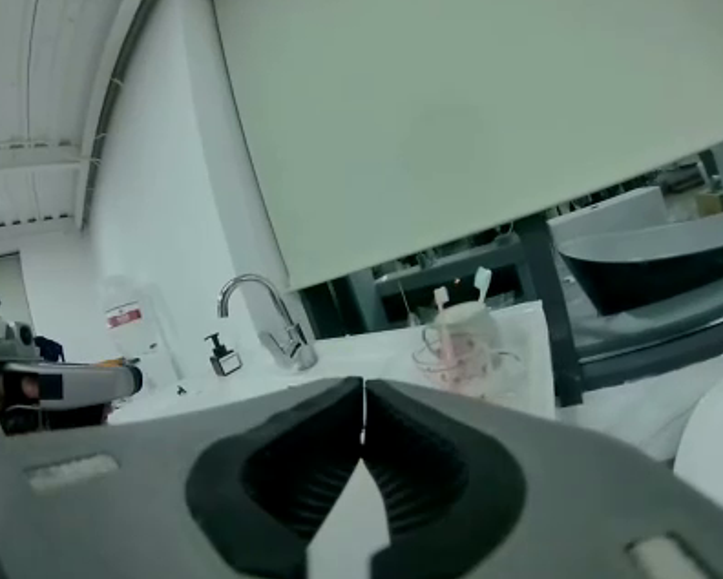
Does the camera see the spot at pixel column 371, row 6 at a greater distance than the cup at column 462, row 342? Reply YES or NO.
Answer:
YES
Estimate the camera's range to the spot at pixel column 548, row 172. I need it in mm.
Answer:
481
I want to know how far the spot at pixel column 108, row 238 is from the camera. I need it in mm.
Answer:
2044
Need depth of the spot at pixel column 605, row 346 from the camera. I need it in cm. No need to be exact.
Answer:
72
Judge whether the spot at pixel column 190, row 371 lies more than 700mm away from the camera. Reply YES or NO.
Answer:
YES
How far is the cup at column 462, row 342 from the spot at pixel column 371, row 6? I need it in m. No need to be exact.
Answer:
0.87
